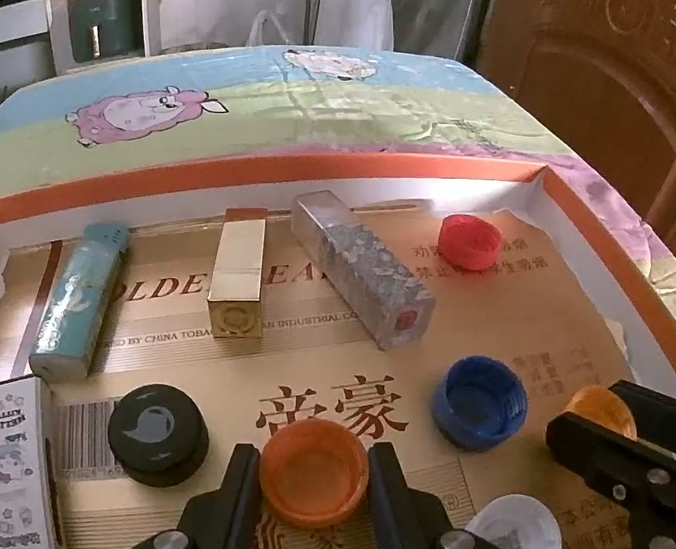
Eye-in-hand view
Query: I need to know if the teal tube at 80,301 is closer than 30 centimetres to the camera. (Y/N)
Result: Y
Query: I need to know if the dark orange cap at 314,473 is closer than 22 centimetres to the camera. (Y/N)
Result: Y
Query: I need to know if the blue cap at 481,404 is closer than 6 centimetres to the camera. (Y/N)
Result: N
Query: I need to know if the black cap at 158,432 is closer than 6.8 centimetres to the camera. (Y/N)
Result: N
Query: I need to know if the bench at 394,123 is closer than 70 centimetres to the camera. (Y/N)
Result: Y
Query: I need to know if the spot at 620,144 is closer than 29 centimetres to the camera. (Y/N)
Result: N
Query: what is distance of the spot at 365,58 to the camera
Give it in centimetres.
Result: Approximately 46 centimetres
Query: Estimate the distance between the camera and the white box at 14,481. Give it in centimetres.
Result: Approximately 9 centimetres
